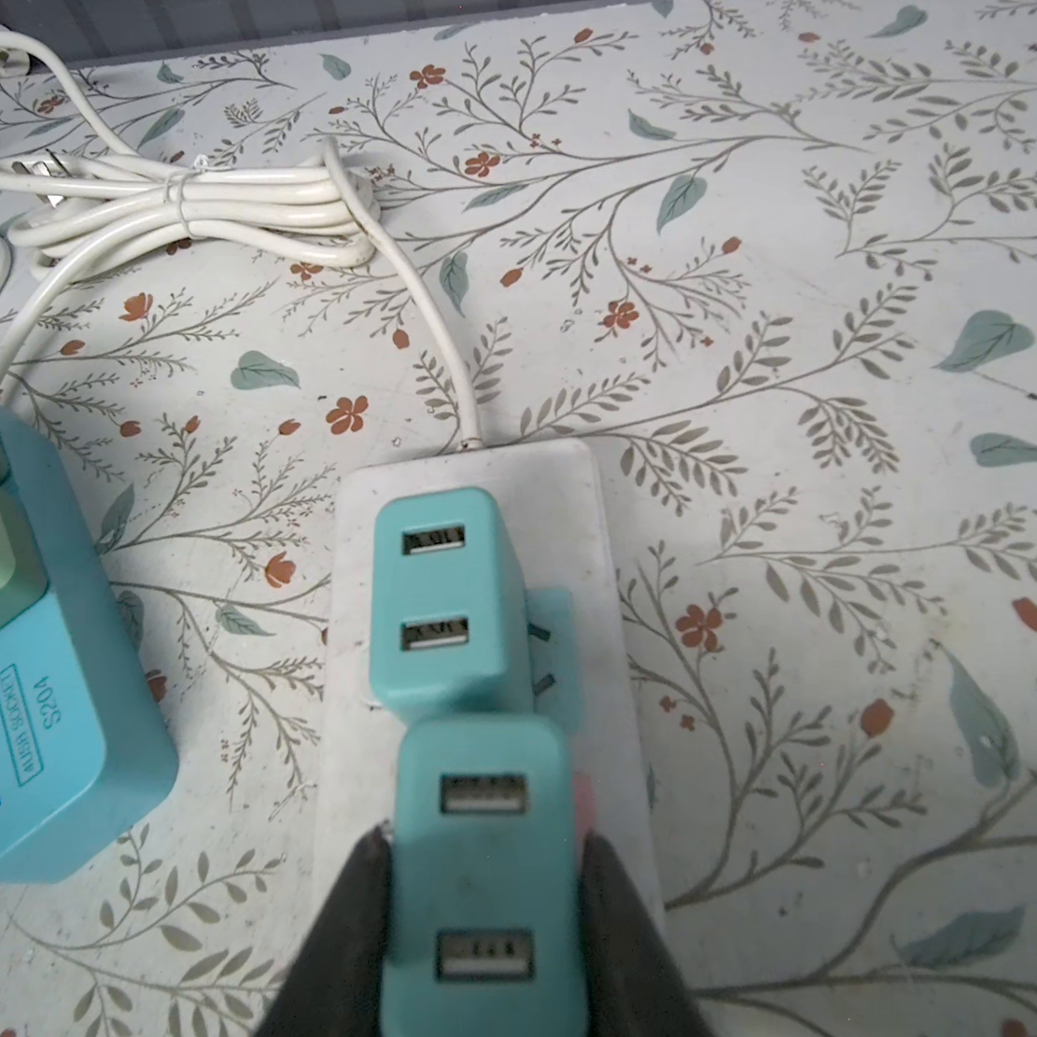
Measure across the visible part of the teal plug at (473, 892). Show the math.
True span ≈ 2.4 cm
Edge pixels: (391, 892), (577, 892)
Span in the image = 577 - 391 = 186 px
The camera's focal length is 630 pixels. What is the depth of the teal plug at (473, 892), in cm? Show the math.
Depth = focal length × true span / span in the image = 630 × 2.4 / 186 = 8.1 cm
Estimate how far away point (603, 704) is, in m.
0.148
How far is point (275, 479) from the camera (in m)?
0.230
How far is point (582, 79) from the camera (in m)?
0.298
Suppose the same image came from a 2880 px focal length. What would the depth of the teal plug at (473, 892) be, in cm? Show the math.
Depth = focal length × true span / span in the image = 2880 × 2.4 / 186 = 37.2 cm
